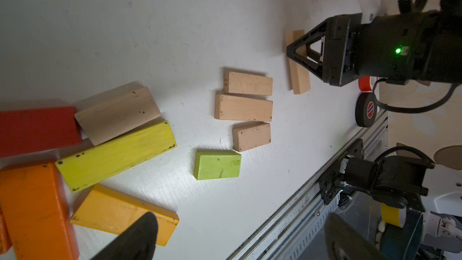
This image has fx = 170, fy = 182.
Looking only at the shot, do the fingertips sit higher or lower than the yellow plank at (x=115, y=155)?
lower

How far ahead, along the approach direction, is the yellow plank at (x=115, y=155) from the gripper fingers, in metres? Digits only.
0.063

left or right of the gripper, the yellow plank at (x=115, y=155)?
left

